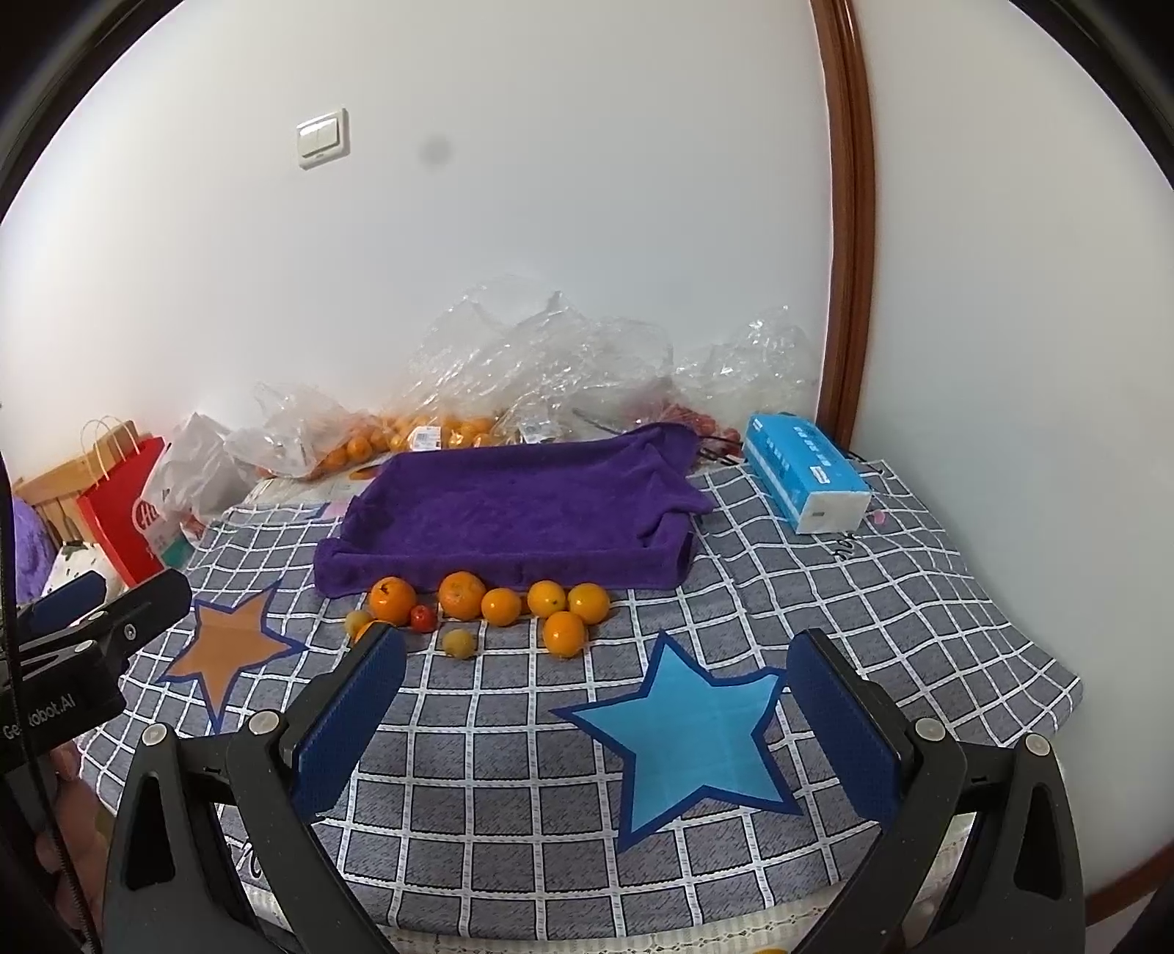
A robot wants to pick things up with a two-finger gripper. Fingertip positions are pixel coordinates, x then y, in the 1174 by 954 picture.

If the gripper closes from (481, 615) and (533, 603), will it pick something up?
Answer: No

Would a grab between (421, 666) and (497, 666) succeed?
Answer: No

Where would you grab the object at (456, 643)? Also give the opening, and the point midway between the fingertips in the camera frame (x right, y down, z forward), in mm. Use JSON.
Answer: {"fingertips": [[431, 650], [491, 647]], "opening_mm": 50, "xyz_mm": [-107, 118, 336]}

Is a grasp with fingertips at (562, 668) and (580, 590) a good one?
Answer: Yes

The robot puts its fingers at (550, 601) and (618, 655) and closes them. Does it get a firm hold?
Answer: No

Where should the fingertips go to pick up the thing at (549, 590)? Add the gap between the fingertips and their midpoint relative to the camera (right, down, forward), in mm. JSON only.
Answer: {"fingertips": [[528, 630], [624, 617]], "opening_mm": 78, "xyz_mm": [-15, 99, 352]}

